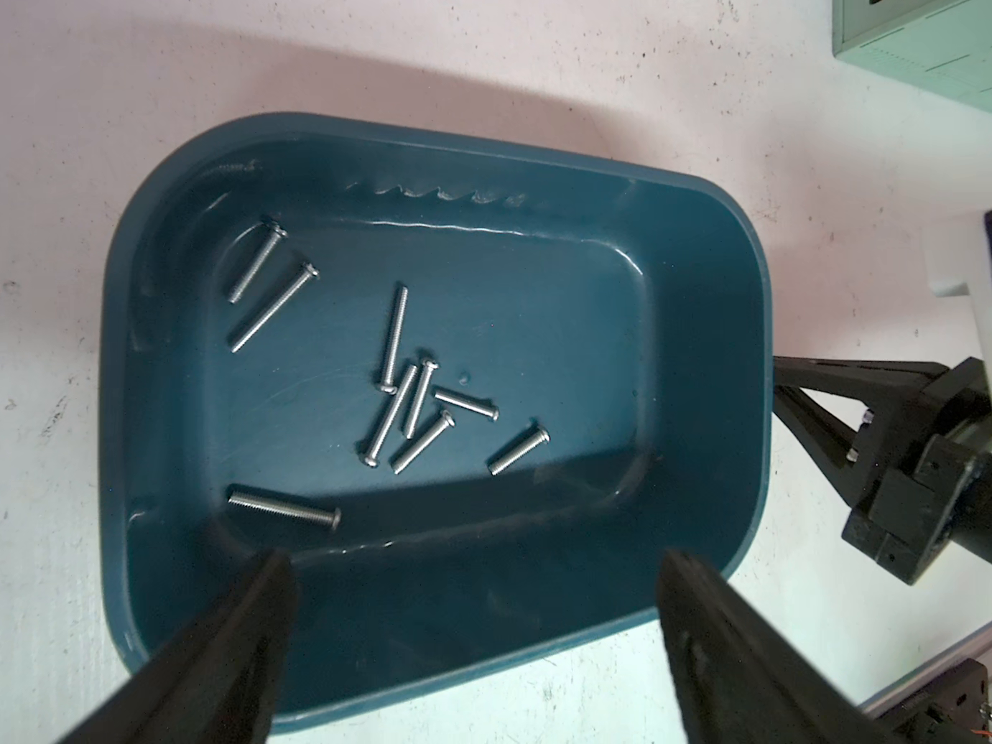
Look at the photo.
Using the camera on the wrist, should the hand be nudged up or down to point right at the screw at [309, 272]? Up.
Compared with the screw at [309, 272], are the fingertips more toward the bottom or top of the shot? Bottom.
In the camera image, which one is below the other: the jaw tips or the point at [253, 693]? The point at [253, 693].
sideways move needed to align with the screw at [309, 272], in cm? Left by 6.5 centimeters.
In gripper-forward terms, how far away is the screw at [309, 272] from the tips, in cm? Approx. 11.7 centimeters.
